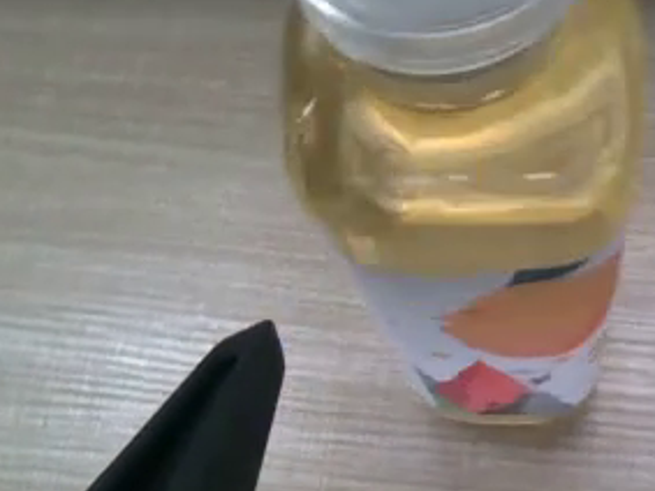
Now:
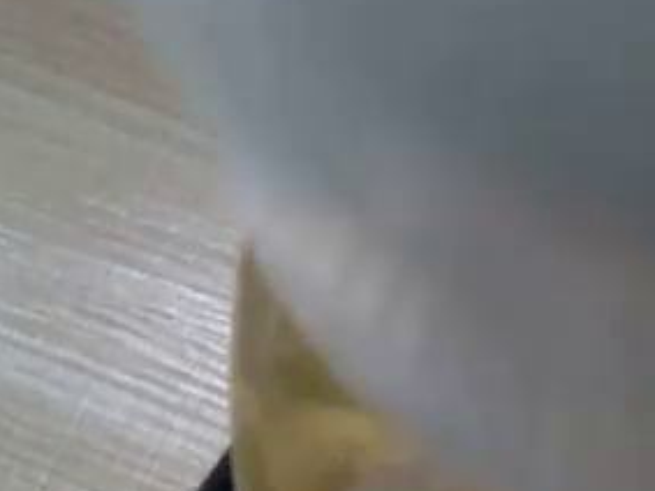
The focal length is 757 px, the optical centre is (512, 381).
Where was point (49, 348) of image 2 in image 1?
out of view
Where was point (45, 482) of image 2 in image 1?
out of view
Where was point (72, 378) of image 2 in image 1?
out of view
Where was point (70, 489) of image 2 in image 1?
out of view
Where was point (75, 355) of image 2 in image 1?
out of view
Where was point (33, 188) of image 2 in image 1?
out of view
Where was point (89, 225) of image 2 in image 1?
out of view
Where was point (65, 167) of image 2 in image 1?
out of view
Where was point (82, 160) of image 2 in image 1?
out of view
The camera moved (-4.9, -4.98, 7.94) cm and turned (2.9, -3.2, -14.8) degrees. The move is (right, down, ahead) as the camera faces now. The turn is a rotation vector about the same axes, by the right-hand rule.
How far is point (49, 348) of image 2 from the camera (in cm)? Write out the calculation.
Same point in image 1: out of view, so can't triangulate
Depth ≈ 19.6 cm
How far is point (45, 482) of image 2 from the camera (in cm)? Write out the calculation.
Same point in image 1: out of view, so can't triangulate
Depth ≈ 18.4 cm
